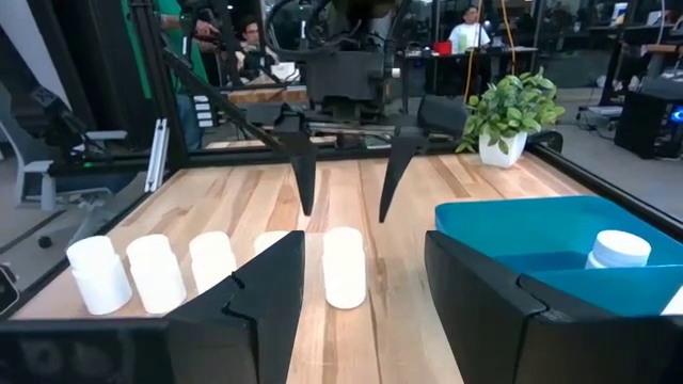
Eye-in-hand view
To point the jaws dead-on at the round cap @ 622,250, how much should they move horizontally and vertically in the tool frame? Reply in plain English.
In the wrist camera view, aligning the jaws with the round cap @ 622,250 takes a move of 0.219 meters right and 0.089 meters down.
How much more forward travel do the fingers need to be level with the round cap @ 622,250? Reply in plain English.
The along-axis distance from the fingertips to the round cap @ 622,250 works out to 0.149 meters.
